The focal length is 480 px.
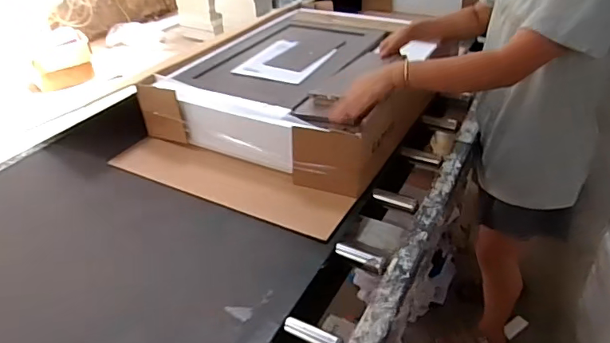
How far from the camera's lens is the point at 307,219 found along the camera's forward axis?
3.223 ft

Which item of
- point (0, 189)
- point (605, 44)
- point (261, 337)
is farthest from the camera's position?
point (0, 189)

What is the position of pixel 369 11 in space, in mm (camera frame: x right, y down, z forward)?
(290, -719, 2145)

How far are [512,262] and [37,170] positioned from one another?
4.326 feet

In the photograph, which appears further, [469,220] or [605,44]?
[469,220]

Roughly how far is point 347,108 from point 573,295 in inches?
45.08

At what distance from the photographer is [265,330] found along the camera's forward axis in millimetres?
775

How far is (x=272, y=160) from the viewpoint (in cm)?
111.8

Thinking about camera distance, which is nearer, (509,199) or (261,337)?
(261,337)

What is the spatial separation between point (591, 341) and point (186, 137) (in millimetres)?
1314

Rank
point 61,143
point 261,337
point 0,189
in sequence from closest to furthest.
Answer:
point 261,337 → point 0,189 → point 61,143

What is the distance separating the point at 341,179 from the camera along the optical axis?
3.395ft

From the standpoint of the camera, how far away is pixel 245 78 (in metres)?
1.283

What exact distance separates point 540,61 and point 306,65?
60.8 cm

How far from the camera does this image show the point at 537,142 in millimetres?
1147

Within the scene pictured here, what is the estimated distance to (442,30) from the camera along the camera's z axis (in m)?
1.343

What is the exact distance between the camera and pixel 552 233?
1264mm

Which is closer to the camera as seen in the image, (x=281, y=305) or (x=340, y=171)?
(x=281, y=305)

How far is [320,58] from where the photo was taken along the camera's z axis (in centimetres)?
136.2

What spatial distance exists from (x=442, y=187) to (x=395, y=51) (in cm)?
41.1

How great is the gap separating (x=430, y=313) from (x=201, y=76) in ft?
3.684

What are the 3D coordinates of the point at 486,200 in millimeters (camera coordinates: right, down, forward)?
(472, 74, 1288)

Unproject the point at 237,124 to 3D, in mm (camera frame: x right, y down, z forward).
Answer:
(-156, -108, 1105)
